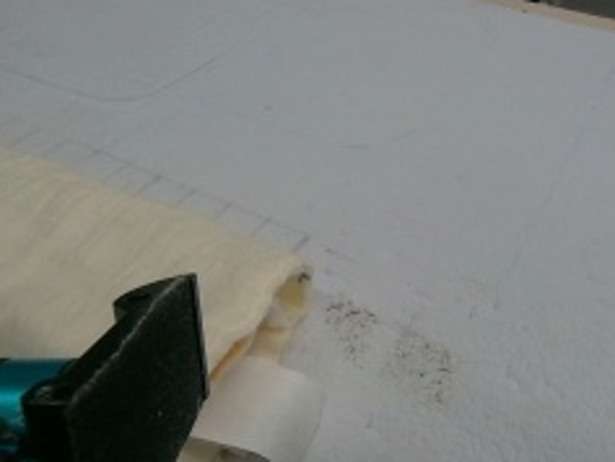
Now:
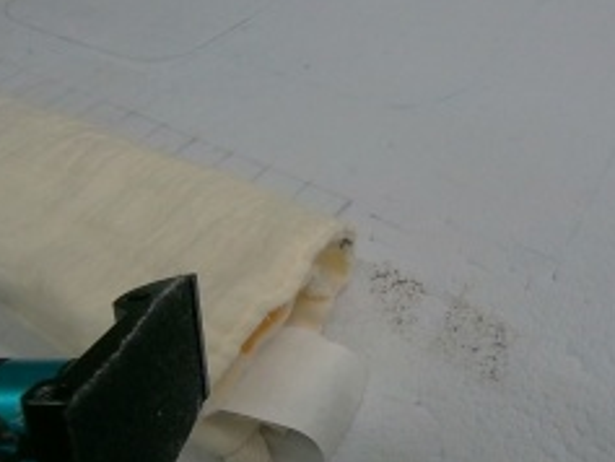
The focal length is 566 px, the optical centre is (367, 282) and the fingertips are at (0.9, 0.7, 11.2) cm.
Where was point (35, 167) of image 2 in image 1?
[3, 206]
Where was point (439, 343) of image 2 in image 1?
[389, 370]
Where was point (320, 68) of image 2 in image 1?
[280, 109]
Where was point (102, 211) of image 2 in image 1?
[74, 249]
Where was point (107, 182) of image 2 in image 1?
[75, 221]
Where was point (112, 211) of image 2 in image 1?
[84, 249]
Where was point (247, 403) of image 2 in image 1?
[211, 428]
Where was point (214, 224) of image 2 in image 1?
[181, 260]
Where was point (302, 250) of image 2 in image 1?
[264, 283]
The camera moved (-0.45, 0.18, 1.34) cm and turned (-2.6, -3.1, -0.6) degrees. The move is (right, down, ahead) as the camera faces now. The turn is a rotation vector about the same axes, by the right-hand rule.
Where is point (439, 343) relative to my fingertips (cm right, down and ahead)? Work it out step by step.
Match in image 1: (389, 370)
Lens distortion: small
With the camera's turn undone = (389, 370) rotated by (2.6, 3.1, 0.6) degrees = (419, 345)
Shift in x = 419 - 439 = -20 px
Pixels from centre = 419 - 367 = 52 px
Depth = (focal length * move right - pixels from centre * move ahead) / shift = (566 * (-0.45) - 52 * 1.34) / (-20) = (-254.7 - 69.68) / (-20) = -324.38 / (-20) = 16.2 cm
Right of the camera = (x - centre x) * depth / focal length = (439 - 367) * 16.2 / 566 = 2.1 cm
Down from the camera = (y - centre y) * depth / focal length = (343 - 282) * 16.2 / 566 = 1.7 cm
Offset = (right, down, depth) - fingertips = (2.1, 1.7, 16.2) - (0.9, 0.7, 11.2) = (1.2, 1.0, 5.0) cm
Between the fingers? no
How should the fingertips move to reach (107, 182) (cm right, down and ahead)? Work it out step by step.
Match in image 1: (75, 221)
Lens distortion: small
With the camera's turn undone = (75, 221) rotated by (2.6, 3.1, 0.6) degrees = (112, 194)
Shift in y = 194 - 182 = 12 px
Pixels from centre = 194 - 282 = -88 px
Depth = (focal length * move down - pixels from centre * move ahead) / shift = (566 * 0.18 - (-88) * 1.34) / 12 = (101.88 - (-117.92)) / 12 = 219.8 / 12 = 18.3 cm
Right of the camera = (x - centre x) * depth / focal length = (107 - 367) * 18.3 / 566 = -8.4 cm
Down from the camera = (y - centre y) * depth / focal length = (182 - 282) * 18.3 / 566 = -3.2 cm
Offset = (right, down, depth) - fingertips = (-8.4, -3.2, 18.3) - (0.9, 0.7, 11.2) = (-9.3, -3.9, 7.1) cm
Between the fingers? no
